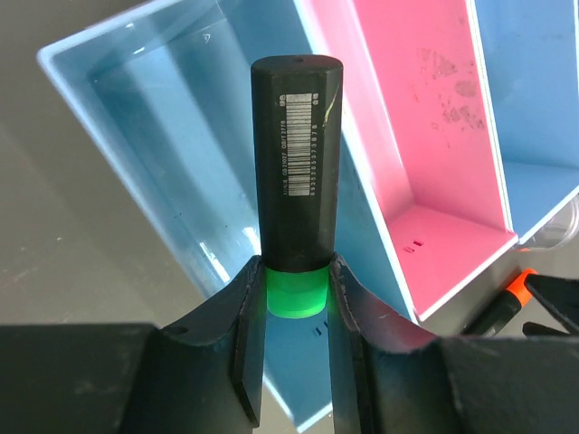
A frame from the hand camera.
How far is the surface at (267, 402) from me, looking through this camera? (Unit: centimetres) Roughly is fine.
24
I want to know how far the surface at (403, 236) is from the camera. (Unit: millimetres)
226
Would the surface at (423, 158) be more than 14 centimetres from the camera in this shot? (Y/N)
Y
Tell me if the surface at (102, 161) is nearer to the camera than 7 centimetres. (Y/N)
N
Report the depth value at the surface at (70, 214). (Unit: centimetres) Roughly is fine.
16
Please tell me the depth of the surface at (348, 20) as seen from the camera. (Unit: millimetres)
193
